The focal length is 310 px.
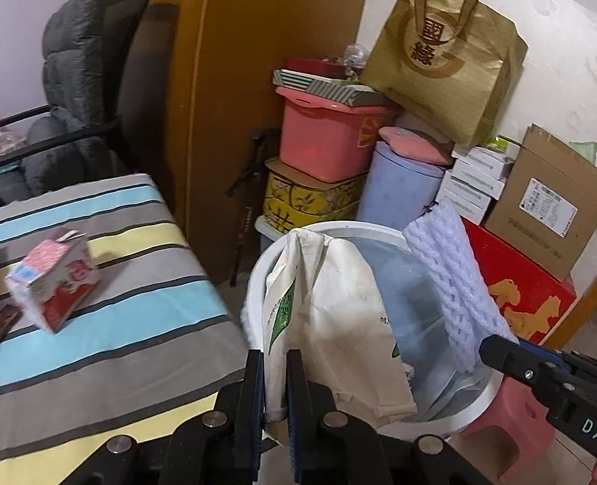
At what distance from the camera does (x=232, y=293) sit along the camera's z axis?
93.5cm

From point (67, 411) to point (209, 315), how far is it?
13.3 centimetres

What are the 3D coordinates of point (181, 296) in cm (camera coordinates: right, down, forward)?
(-9.6, 4.3, 24.0)

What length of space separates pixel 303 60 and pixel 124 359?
71.7 centimetres

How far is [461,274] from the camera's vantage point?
0.527 ft

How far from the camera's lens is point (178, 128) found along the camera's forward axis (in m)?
0.605

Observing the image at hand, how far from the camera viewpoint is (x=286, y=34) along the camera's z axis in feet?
2.045

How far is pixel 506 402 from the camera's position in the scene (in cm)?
58.8

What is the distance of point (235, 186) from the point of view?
2.594 ft

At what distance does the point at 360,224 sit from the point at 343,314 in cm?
23.1

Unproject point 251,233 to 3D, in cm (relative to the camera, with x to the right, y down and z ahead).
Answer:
(-13.9, -2.6, 91.1)

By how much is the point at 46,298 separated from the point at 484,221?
0.757 metres

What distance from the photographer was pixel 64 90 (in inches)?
16.45

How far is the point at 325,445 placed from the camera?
0.221ft

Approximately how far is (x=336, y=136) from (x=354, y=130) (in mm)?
44

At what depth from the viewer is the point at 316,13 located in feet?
2.112

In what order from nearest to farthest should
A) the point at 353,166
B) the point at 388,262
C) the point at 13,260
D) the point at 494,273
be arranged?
1. the point at 13,260
2. the point at 388,262
3. the point at 494,273
4. the point at 353,166

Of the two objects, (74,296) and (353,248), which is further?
(74,296)

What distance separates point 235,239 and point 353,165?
40.0 centimetres

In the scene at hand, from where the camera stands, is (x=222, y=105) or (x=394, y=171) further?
(x=394, y=171)

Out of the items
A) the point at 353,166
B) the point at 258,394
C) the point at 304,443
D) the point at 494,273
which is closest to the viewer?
the point at 304,443

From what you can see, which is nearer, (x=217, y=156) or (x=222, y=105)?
(x=222, y=105)

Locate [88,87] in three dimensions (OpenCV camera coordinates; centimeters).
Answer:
(-34.2, -27.5, 38.3)
